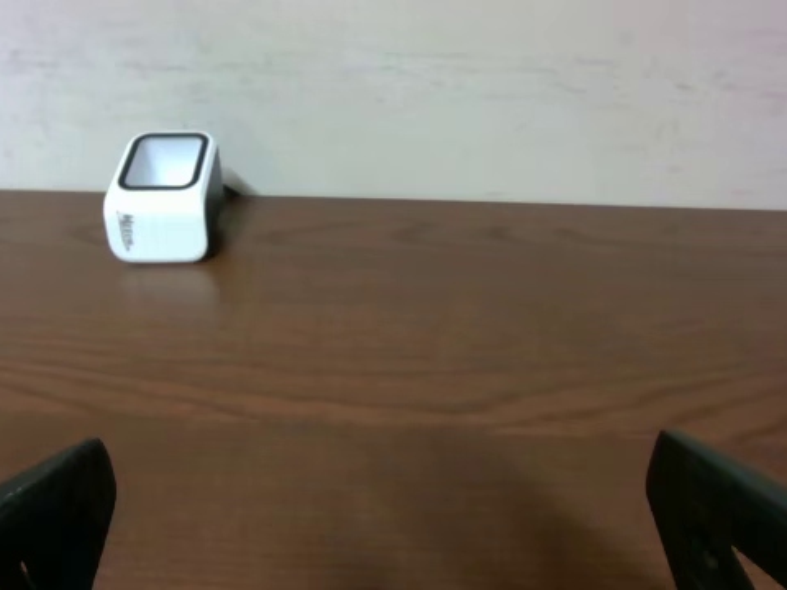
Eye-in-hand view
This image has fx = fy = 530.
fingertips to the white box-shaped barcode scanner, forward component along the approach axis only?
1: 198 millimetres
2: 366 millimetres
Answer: 2
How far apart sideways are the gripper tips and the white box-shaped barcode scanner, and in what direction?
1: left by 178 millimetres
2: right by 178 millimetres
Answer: 1
